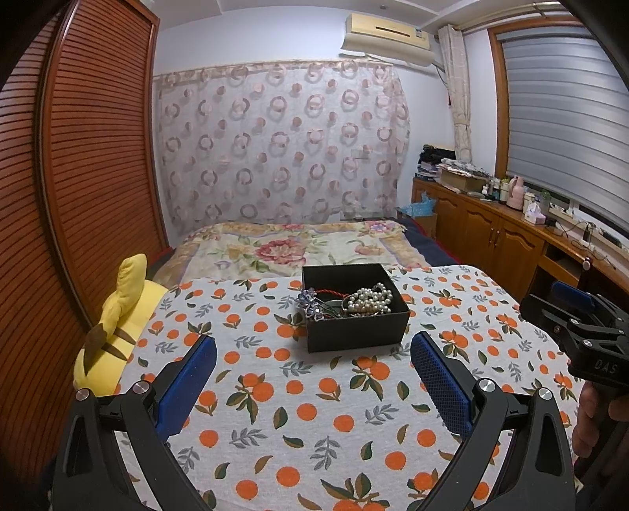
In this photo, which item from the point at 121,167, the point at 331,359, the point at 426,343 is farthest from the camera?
the point at 121,167

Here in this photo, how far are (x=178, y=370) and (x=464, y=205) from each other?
1949mm

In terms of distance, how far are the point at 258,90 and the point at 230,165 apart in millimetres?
723

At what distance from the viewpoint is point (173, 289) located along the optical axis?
414mm

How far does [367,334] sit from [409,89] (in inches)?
96.71

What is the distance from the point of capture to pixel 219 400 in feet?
0.743

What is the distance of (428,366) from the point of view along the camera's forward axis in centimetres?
8.9

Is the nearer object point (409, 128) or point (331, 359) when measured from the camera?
point (331, 359)

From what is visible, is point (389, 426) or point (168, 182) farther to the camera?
point (168, 182)

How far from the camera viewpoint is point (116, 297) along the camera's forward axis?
1.337 ft

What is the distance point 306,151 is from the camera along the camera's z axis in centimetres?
195.0

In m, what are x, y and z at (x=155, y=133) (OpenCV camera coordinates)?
(-1.438, -1.214, 1.595)

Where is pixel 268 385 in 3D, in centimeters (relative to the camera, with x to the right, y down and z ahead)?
(-5.3, 13.5, 25.1)

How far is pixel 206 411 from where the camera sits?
0.694 ft

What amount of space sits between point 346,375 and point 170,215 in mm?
2319

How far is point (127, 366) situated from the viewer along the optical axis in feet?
0.790

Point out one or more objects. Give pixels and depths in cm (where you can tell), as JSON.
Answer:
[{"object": "orange-print cloth", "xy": [314, 412], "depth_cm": 22.1}, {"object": "floral bed cover", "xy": [290, 248], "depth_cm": 125.5}, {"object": "black open box", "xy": [355, 335], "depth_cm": 28.6}, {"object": "red cord", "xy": [327, 291]}, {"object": "purple flower hairpin", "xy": [311, 304], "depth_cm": 28.4}, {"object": "white pearl string", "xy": [372, 298]}]

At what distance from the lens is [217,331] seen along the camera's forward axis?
0.325 meters
